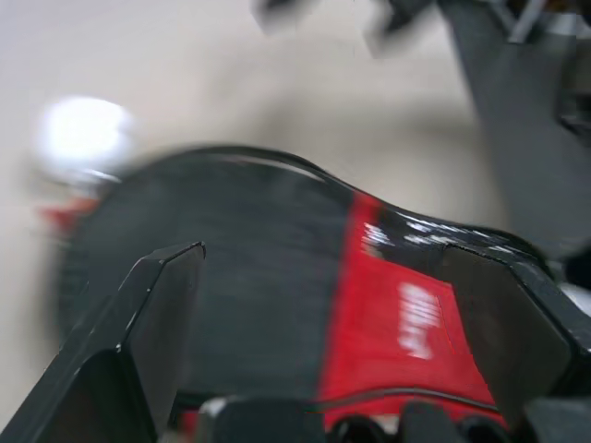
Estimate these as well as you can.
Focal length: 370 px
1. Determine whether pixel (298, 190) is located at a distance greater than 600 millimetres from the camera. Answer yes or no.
No.
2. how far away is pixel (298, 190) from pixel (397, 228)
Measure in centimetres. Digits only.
7
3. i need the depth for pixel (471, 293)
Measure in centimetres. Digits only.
9
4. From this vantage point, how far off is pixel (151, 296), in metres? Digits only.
0.07
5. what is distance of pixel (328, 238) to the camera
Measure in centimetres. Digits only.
23
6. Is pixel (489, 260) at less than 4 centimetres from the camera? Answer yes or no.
No.
